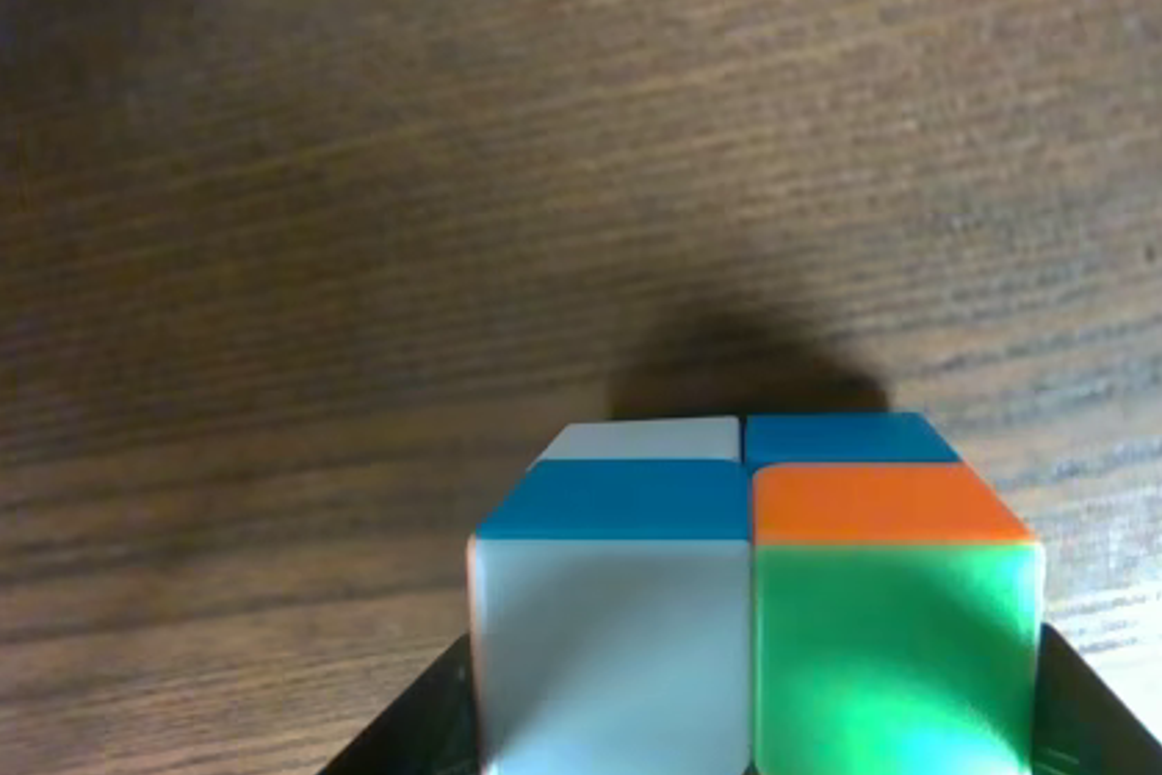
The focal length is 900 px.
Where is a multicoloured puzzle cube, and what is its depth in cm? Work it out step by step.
Pixel: (759, 579)
Opposite edges: (474, 633), (1036, 633)
Size in the image = 1036 - 474 = 562 px
Actual size ≈ 5.1 cm
Depth = focal length × actual size / size in the image = 900 × 5.1 / 562 = 8.2 cm
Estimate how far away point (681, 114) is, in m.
0.127
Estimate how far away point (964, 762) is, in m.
0.081
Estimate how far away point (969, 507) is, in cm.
8.7
